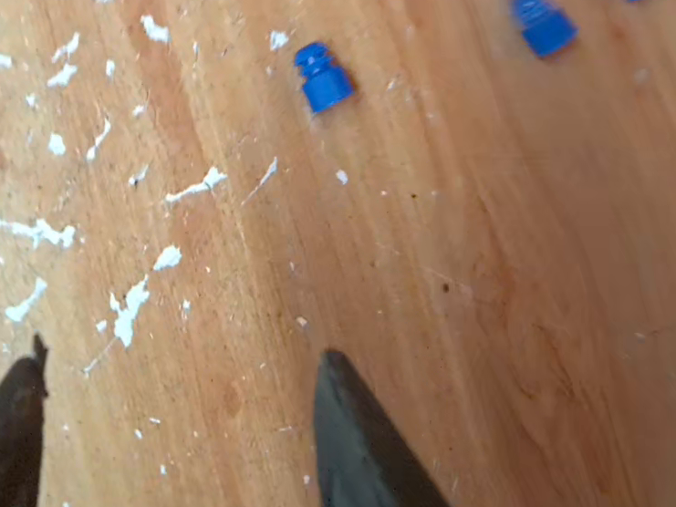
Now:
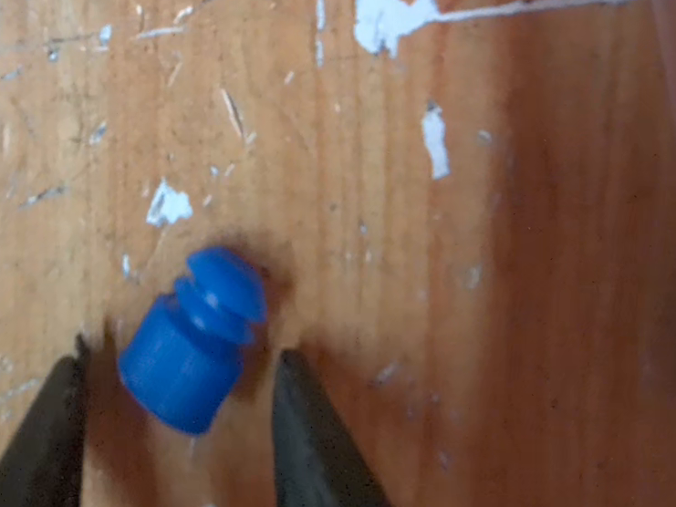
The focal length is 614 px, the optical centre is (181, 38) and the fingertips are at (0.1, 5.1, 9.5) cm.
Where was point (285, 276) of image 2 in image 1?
[335, 55]
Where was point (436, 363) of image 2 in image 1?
[409, 71]
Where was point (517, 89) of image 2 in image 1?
out of view
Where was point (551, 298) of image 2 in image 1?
[443, 29]
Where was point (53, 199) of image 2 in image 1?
[231, 51]
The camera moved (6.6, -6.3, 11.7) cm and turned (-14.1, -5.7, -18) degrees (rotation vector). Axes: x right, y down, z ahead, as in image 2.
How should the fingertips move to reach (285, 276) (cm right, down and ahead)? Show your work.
In image 1: (335, 55)
Lens distortion: small
Corrected for the turn = (335, 55) rotated by (14.1, 5.7, 18) degrees = (414, -38)
Shift in y = -38 - 276 = -314 px
Pixels from centre = -38 - 38 = -76 px
Depth = (focal length × move down - pixels from centre × move ahead) / shift = (614 × (-6.3) - (-76) × 11.7) / (-314) = (-3868.2 - (-889.2)) / (-314) = -2979 / (-314) = 9.5 cm
Right of the camera ≈ 1.6 cm
Down from the camera ≈ 3.4 cm
Offset = (right, down, depth) - fingertips = (1.6, 3.4, 9.5) - (0.1, 5.1, 9.5) = (1.5, -1.7, 0.0) cm
Between the fingers? maybe
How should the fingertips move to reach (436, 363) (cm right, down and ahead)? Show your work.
In image 1: (409, 71)
Lens distortion: small
Corrected for the turn = (409, 71) rotated by (14.1, 5.7, 18) degrees = (483, 2)
Shift in y = 2 - 363 = -361 px
Pixels from centre = 2 - 38 = -36 px
Depth = (focal length × move down - pixels from centre × move ahead) / shift = (614 × (-6.3) - (-36) × 11.7) / (-361) = (-3868.2 - (-421.2)) / (-361) = -3447 / (-361) = 9.5 cm
Right of the camera ≈ 4.0 cm
Down from the camera ≈ 4.7 cm
Offset = (right, down, depth) - fingertips = (4.0, 4.7, 9.5) - (0.1, 5.1, 9.5) = (3.9, -0.4, 0.0) cm
Between the fingers? maybe
